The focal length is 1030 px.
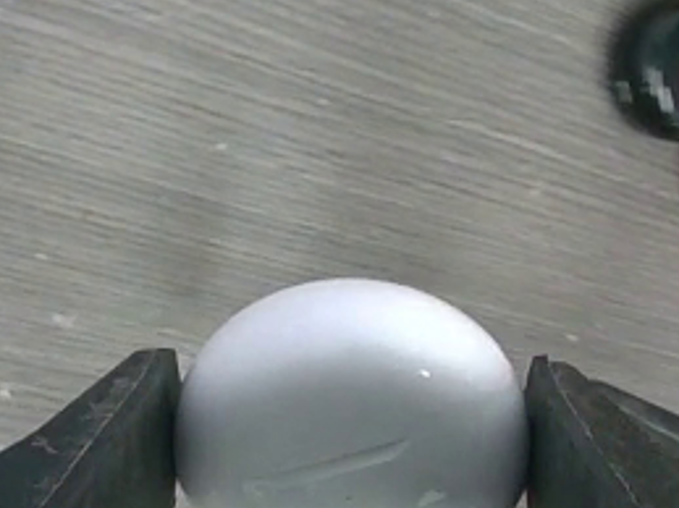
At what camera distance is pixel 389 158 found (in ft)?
0.998

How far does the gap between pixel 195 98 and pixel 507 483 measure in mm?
168

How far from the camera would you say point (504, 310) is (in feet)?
1.073

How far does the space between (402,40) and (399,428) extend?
0.625 ft

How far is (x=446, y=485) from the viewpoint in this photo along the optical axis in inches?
5.29

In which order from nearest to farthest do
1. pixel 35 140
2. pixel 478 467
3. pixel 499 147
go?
pixel 478 467 < pixel 35 140 < pixel 499 147

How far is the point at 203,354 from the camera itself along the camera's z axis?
0.142 m

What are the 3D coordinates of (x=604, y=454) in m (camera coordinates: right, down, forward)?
(0.028, 0.021, 0.106)

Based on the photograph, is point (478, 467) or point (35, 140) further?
point (35, 140)

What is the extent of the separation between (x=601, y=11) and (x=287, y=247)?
134 mm

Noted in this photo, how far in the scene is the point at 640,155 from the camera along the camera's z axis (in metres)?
0.347

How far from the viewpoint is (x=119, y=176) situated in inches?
10.61

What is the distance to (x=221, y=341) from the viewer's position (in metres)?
0.141

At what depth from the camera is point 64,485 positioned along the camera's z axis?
0.316ft

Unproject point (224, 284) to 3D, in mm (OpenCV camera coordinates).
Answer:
(-32, 8, 285)

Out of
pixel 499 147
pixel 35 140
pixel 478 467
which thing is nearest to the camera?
pixel 478 467

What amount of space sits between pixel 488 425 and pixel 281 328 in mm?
30

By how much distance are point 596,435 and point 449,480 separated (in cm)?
2.8

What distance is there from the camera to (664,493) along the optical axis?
3.72 inches

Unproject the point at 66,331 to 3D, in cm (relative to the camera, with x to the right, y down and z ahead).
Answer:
(-7.0, 2.0, 26.6)

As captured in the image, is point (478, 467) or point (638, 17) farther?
point (638, 17)

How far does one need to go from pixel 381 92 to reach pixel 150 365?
0.175 meters
